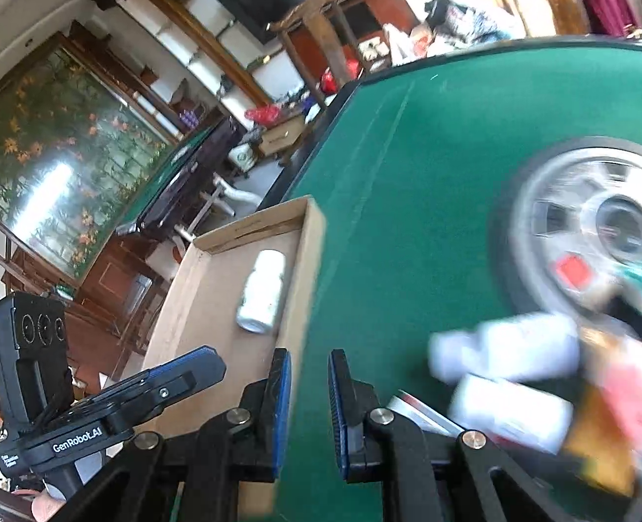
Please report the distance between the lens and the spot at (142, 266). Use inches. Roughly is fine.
99
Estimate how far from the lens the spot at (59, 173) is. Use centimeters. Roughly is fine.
198
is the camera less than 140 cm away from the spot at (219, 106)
no
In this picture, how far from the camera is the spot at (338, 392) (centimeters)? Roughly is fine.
9
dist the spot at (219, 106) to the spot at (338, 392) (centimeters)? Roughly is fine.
336
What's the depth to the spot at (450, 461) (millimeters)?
61
